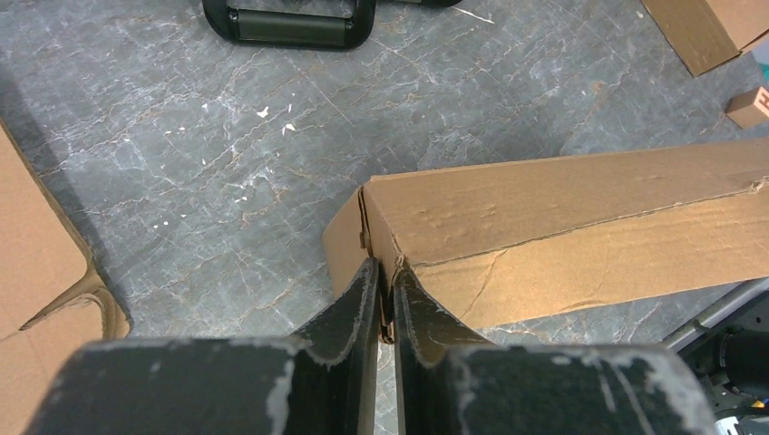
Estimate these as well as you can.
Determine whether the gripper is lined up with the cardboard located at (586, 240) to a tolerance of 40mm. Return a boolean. false
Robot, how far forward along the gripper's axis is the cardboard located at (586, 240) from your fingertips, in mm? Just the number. 23
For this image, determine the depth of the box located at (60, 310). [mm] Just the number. 254
